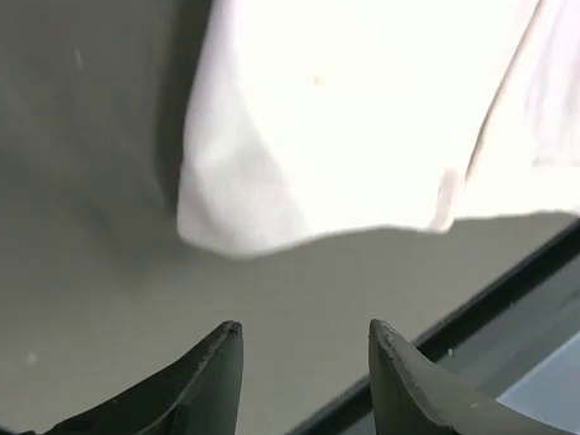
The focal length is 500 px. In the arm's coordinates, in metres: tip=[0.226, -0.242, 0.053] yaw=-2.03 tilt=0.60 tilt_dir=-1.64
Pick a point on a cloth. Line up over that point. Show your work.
Cloth: at (371, 103)
Spot straight below the gripper: (241, 261)
Offset right in the picture ≈ 0.049 m
Offset up in the picture ≈ 0.050 m
Picture right, in the arm's axes = (cos(yaw), sin(yaw)) = (cos(-2.03), sin(-2.03)) = (-0.443, -0.896)
Picture up, in the arm's axes = (-sin(yaw), cos(yaw)) = (0.896, -0.443)
Move = offset right × picture right + offset up × picture up = 0.049 × (-0.443, -0.896) + 0.050 × (0.896, -0.443) = (0.023, -0.066) m
New position = tip + move = (0.226, -0.242) + (0.023, -0.066) = (0.249, -0.308) m
Length of the move = √(0.023² + (-0.066)²) = 0.070 m
Lined up already (within 0.02 m)? 0.070 ≥ 0.02, so no
